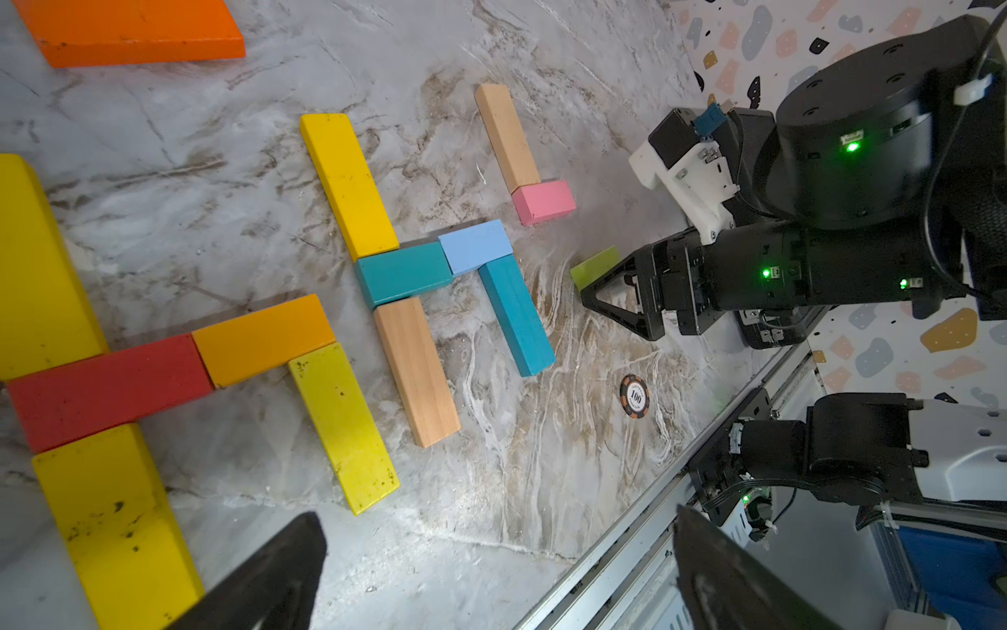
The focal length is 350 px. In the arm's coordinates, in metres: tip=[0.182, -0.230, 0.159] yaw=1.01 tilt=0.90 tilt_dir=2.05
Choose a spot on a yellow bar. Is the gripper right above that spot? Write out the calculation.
Yellow bar: at (323, 373)
Going straight down, the gripper lands at: (374, 477)
Offset right in the picture ≈ -0.033 m
Offset up in the picture ≈ 0.054 m
Picture right, in the arm's axes = (cos(yaw), sin(yaw)) = (cos(1.01), sin(1.01)) = (0.532, 0.847)
Picture up, in the arm's axes = (-sin(yaw), cos(yaw)) = (-0.847, 0.532)
Move = offset right × picture right + offset up × picture up = -0.033 × (0.532, 0.847) + 0.054 × (-0.847, 0.532) = (-0.063, 0.001) m
Target = tip + move = (0.182, -0.230) + (-0.063, 0.001) = (0.119, -0.229) m
Length of the move = √((-0.063)² + 0.001²) = 0.063 m
Lined up (within 0.02 m)? 0.063 ≥ 0.02, so no
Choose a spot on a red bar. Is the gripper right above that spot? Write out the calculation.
Red bar: at (78, 399)
Going straight down, the gripper lands at: (374, 477)
Offset right in the picture ≈ -0.126 m
Offset up in the picture ≈ 0.037 m
Picture right, in the arm's axes = (cos(yaw), sin(yaw)) = (cos(1.01), sin(1.01)) = (0.532, 0.847)
Picture up, in the arm's axes = (-sin(yaw), cos(yaw)) = (-0.847, 0.532)
Move = offset right × picture right + offset up × picture up = -0.126 × (0.532, 0.847) + 0.037 × (-0.847, 0.532) = (-0.098, -0.087) m
Target = tip + move = (0.182, -0.230) + (-0.098, -0.087) = (0.084, -0.317) m
Length of the move = √((-0.098)² + (-0.087)²) = 0.131 m
Lined up (within 0.02 m)? 0.131 ≥ 0.02, so no
